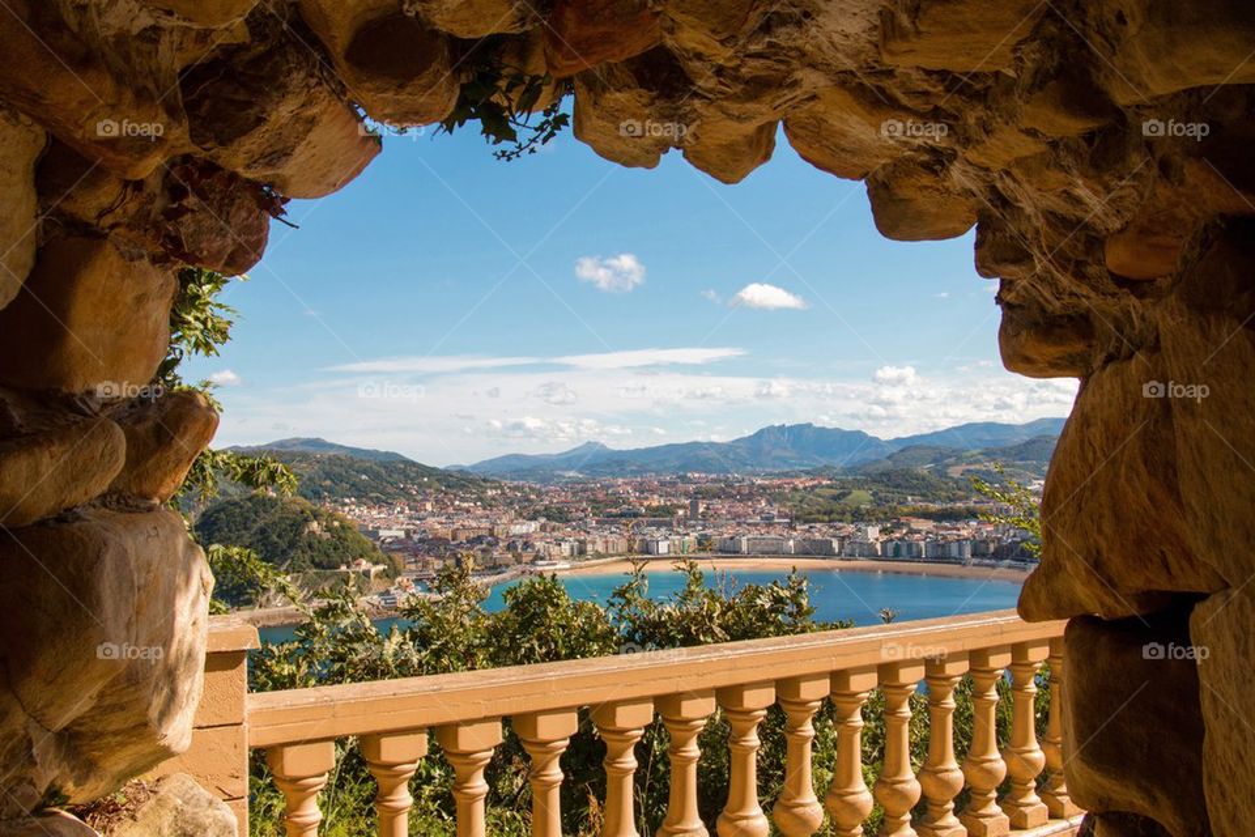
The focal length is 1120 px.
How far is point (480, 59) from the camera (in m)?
2.76
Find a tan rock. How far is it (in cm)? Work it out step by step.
Position in the image: (1111, 496)
Edges: (1106, 616), (1130, 360)
Size in pixels = √((1130 − 1106)² + (616 − 360)²) = 257 px
Physical size ≈ 64.0 cm
Depth = focal length × physical size ÷ size in pixels = 1120 × 64.0 ÷ 257 = 278.9 cm
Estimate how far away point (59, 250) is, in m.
2.62
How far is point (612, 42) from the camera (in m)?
2.60
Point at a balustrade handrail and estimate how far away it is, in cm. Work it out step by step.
Position in the image: (620, 676)
Edges: (247, 722), (1058, 624)
Size in pixels = √((1058 − 247)² + (722 − 624)²) = 817 px
Physical size ≈ 253.8 cm
Depth = focal length × physical size ÷ size in pixels = 1120 × 253.8 ÷ 817 = 347.9 cm
